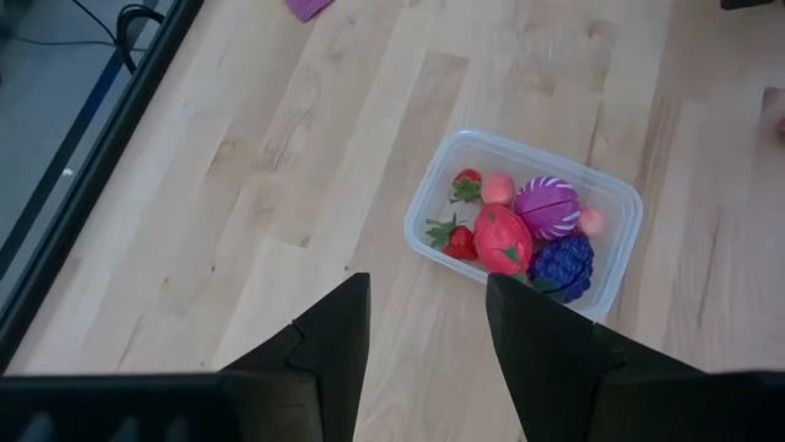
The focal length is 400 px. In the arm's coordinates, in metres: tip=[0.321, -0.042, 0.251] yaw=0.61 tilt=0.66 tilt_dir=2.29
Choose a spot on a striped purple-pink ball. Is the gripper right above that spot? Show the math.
Striped purple-pink ball: at (546, 204)
Where the gripper would land: (434, 332)
Gap right in the picture ≈ 0.096 m
Gap up in the picture ≈ 0.099 m
Picture right, in the arm's axes = (cos(yaw), sin(yaw)) = (cos(0.61), sin(0.61)) = (0.820, 0.573)
Picture up, in the arm's axes = (-sin(yaw), cos(yaw)) = (-0.573, 0.820)
Move = gap right × picture right + gap up × picture up = 0.096 × (0.820, 0.573) + 0.099 × (-0.573, 0.820) = (0.022, 0.136) m
Goal = tip + move = (0.321, -0.042) + (0.022, 0.136) = (0.343, 0.094) m
Length of the move = √(0.022² + 0.136²) = 0.138 m
Lined up (within 0.02 m)? 0.138 ≥ 0.02, so no
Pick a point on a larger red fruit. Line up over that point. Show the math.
Larger red fruit: at (503, 237)
Where the gripper would land: (434, 332)
Gap right in the picture ≈ 0.058 m
Gap up in the picture ≈ 0.071 m
Picture right, in the arm's axes = (cos(yaw), sin(yaw)) = (cos(0.61), sin(0.61)) = (0.820, 0.573)
Picture up, in the arm's axes = (-sin(yaw), cos(yaw)) = (-0.573, 0.820)
Move = gap right × picture right + gap up × picture up = 0.058 × (0.820, 0.573) + 0.071 × (-0.573, 0.820) = (0.007, 0.091) m
Goal = tip + move = (0.321, -0.042) + (0.007, 0.091) = (0.328, 0.049) m
Length of the move = √(0.007² + 0.091²) = 0.091 m
Lined up to begin with (within 0.02 m)? 0.091 ≥ 0.02, so no
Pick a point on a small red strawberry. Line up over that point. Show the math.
Small red strawberry: at (467, 182)
Where the gripper would land: (434, 332)
Gap right in the picture ≈ 0.037 m
Gap up in the picture ≈ 0.137 m
Picture right, in the arm's axes = (cos(yaw), sin(yaw)) = (cos(0.61), sin(0.61)) = (0.820, 0.573)
Picture up, in the arm's axes = (-sin(yaw), cos(yaw)) = (-0.573, 0.820)
Move = gap right × picture right + gap up × picture up = 0.037 × (0.820, 0.573) + 0.137 × (-0.573, 0.820) = (-0.048, 0.134) m
Goal = tip + move = (0.321, -0.042) + (-0.048, 0.134) = (0.273, 0.092) m
Length of the move = √((-0.048)² + 0.134²) = 0.142 m
Lined up to begin with (within 0.02 m)? 0.142 ≥ 0.02, so no
